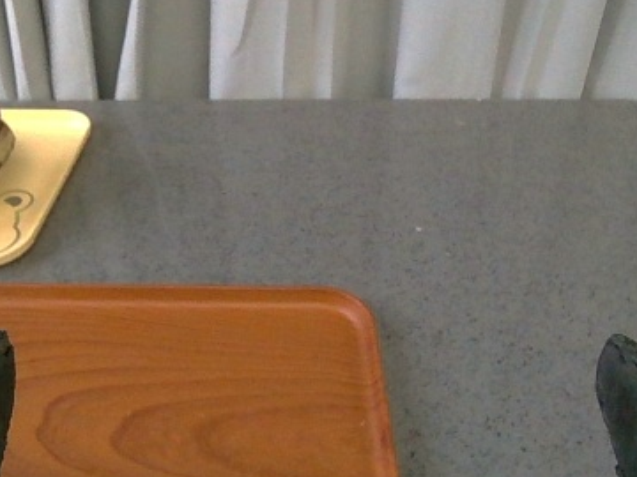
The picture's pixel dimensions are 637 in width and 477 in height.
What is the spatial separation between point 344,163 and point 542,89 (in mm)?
226

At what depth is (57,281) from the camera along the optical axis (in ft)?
1.533

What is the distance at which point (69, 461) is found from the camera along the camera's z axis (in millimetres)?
356

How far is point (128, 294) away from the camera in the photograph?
0.452 meters

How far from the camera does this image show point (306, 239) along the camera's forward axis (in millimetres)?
517

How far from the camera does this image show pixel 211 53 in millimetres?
674

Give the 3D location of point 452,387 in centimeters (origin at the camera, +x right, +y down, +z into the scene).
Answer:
(7.5, 8.4, 41.4)

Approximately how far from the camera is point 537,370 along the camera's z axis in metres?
0.429

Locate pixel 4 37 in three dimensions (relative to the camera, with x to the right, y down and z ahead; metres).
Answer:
(-0.304, -0.195, 0.646)

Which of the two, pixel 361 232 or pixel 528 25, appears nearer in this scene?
pixel 361 232

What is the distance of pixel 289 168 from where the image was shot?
596 millimetres

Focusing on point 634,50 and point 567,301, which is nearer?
point 567,301

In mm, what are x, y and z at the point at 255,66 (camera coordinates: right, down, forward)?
(-60, -165, 664)

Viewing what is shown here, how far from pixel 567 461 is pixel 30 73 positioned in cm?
57.0

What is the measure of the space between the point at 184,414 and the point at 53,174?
0.924ft

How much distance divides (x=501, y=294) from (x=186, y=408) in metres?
0.221

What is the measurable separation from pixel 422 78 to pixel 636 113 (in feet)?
0.682

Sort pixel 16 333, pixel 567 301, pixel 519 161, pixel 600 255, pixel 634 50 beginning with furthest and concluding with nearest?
pixel 634 50, pixel 519 161, pixel 600 255, pixel 567 301, pixel 16 333

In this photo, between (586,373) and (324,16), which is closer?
(586,373)

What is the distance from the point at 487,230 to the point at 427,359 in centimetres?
14.4

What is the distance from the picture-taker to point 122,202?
0.544 metres

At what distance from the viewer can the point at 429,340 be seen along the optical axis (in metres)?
0.444

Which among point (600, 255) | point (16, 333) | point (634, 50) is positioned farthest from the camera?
point (634, 50)
